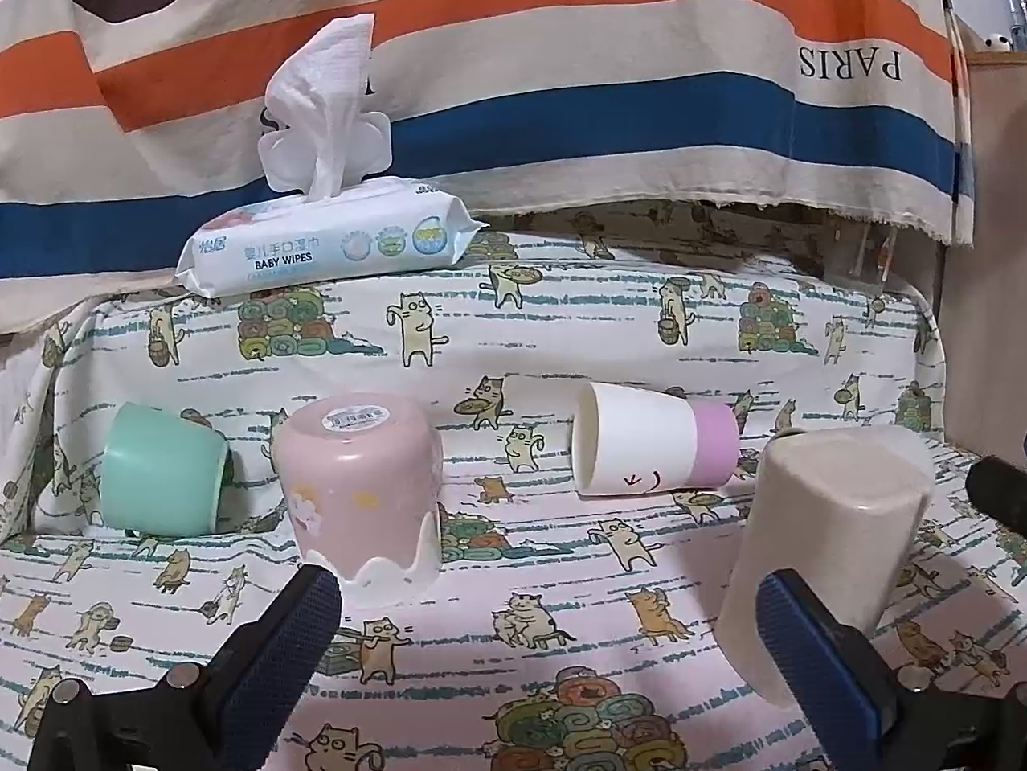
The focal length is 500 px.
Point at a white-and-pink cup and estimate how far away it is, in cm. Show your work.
Position in the image: (647, 448)
Edges: (655, 391), (655, 494)
Size in the image = 494 - 391 = 103 px
Real size ≈ 7.0 cm
Depth = focal length · real size / size in the image = 500 · 7.0 / 103 = 34.0 cm
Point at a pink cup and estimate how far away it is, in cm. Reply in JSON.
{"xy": [362, 494], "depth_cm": 21.0}
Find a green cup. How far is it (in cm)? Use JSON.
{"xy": [157, 481], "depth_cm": 25.1}
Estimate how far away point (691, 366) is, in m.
0.391
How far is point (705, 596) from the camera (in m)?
0.249
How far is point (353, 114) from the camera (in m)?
0.276
